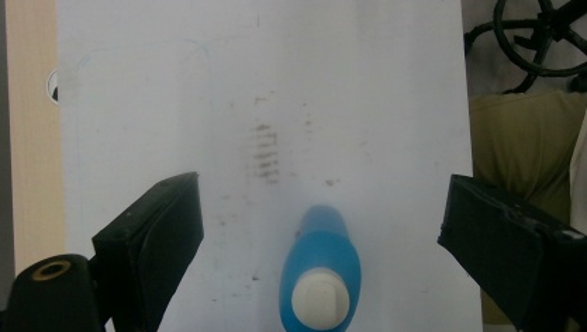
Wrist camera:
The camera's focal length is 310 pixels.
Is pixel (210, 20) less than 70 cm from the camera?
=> Yes
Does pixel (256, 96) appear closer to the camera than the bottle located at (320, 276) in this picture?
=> No
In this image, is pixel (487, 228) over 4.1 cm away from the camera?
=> Yes
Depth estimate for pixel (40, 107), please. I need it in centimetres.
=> Depth: 41.1 cm.
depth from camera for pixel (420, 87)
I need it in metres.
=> About 0.352 m from the camera.
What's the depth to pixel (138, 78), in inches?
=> I'd estimate 15.0 in.
